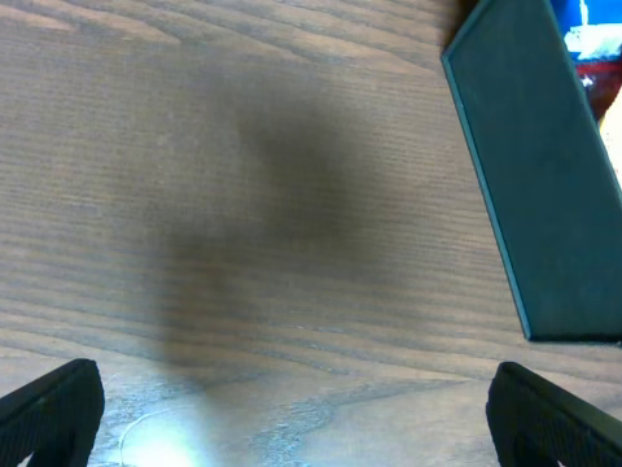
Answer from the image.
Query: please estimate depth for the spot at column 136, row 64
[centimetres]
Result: about 23.6 cm
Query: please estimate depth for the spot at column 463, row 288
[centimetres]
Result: about 23.7 cm
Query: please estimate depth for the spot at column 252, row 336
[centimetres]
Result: about 21.1 cm
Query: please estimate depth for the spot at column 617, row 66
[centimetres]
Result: about 21.6 cm
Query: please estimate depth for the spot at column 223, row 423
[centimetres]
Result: about 20.0 cm
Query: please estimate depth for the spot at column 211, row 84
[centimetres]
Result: about 24.1 cm
